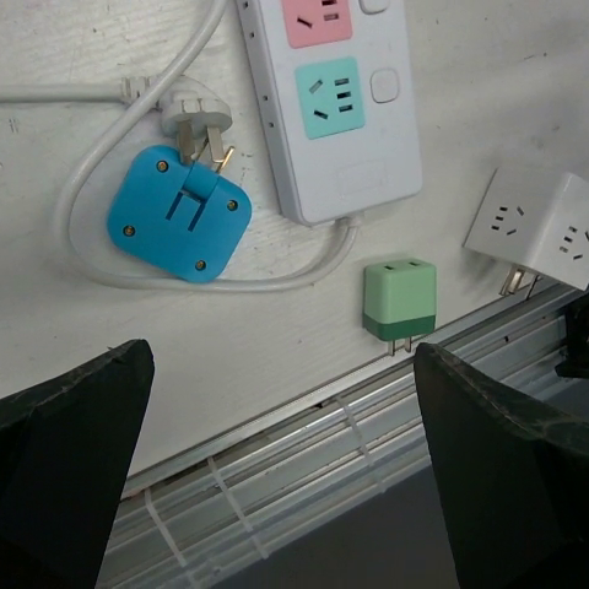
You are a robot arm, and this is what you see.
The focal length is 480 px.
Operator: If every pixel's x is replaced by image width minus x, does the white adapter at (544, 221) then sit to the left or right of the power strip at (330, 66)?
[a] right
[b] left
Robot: b
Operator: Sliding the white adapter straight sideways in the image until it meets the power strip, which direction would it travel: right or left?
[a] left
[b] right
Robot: a
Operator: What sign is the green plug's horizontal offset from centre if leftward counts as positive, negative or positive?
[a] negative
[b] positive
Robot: a
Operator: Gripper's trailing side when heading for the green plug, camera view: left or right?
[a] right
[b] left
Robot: b
